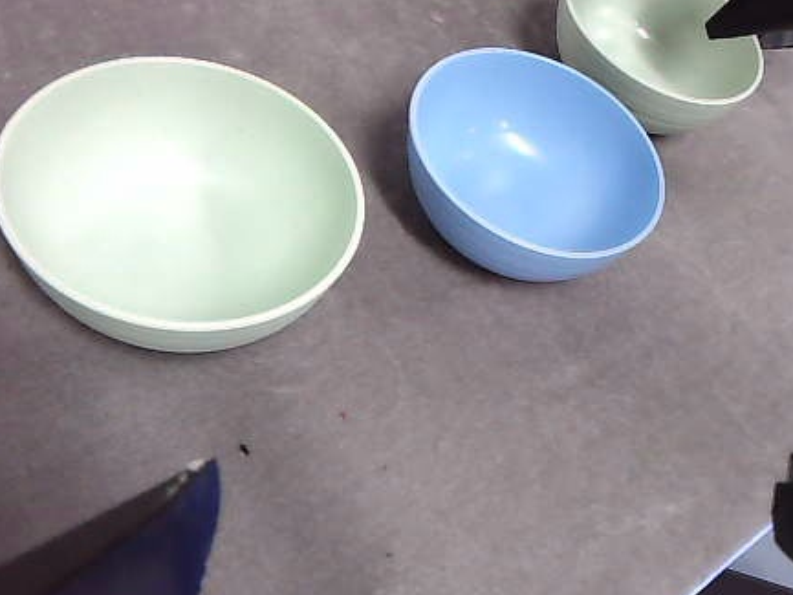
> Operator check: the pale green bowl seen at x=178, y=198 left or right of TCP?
Easy: left.
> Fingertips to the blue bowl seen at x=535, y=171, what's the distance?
Approximately 36.0 centimetres.
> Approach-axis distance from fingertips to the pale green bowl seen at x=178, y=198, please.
26.3 centimetres.
